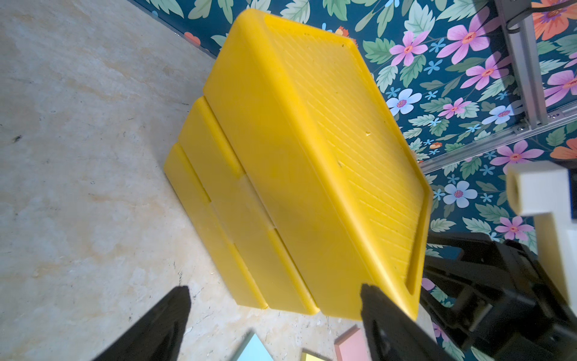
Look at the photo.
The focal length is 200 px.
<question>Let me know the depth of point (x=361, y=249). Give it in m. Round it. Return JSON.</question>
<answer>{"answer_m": 0.12}</answer>
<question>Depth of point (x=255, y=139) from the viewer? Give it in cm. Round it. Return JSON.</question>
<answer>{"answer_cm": 14}</answer>
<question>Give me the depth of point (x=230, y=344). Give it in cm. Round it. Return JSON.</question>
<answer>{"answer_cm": 26}</answer>
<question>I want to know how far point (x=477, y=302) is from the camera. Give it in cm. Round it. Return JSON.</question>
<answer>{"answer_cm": 14}</answer>
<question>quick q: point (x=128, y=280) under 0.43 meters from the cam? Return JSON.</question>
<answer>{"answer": true}</answer>
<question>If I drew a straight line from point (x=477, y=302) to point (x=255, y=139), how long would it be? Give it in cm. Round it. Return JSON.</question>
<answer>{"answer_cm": 19}</answer>
